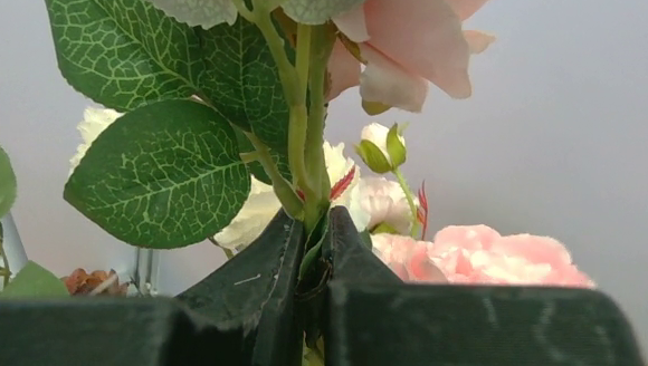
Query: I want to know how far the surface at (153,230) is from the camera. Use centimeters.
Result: 10.2 cm
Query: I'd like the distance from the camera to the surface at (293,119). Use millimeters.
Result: 108 mm
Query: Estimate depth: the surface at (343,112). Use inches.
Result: 17.7 in
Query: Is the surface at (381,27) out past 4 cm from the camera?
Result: Yes
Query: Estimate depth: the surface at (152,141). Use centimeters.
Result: 9.8 cm
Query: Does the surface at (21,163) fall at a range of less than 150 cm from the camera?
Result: Yes
